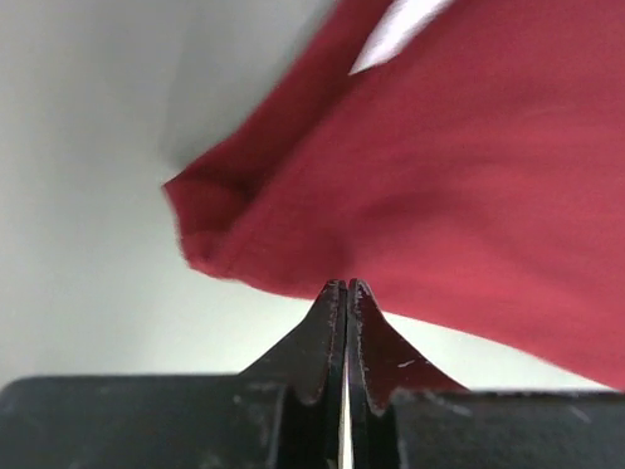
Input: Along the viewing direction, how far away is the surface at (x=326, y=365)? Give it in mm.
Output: approx. 82 millimetres
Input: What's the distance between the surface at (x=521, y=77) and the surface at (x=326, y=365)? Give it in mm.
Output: approx. 98 millimetres
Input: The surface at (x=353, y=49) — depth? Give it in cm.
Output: approx. 12.5 centimetres
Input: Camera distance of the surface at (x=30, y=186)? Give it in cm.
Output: approx. 14.7 centimetres
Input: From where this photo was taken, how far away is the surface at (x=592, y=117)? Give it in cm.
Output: approx. 13.7 centimetres
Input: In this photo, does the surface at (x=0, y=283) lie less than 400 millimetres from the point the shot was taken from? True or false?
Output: true
